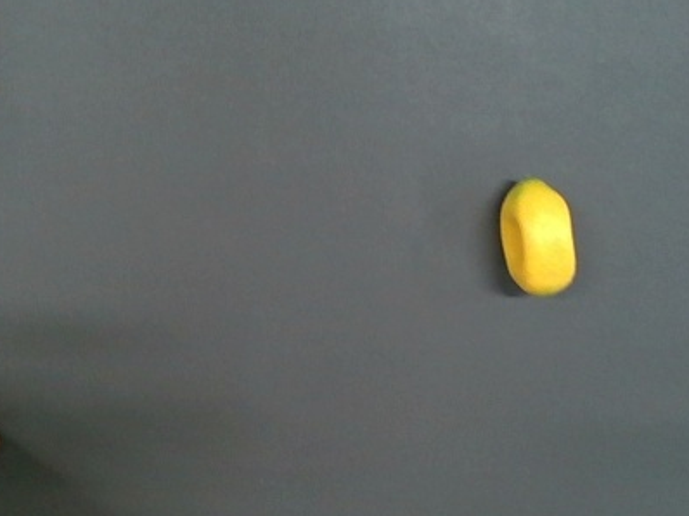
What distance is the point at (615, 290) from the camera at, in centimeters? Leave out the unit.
53.9

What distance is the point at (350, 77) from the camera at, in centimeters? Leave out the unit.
48.7

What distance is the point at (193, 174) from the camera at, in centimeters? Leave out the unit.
48.8

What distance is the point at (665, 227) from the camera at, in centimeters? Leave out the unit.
53.3

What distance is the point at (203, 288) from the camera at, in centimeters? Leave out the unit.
50.4

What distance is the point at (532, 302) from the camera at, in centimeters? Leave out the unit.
53.3

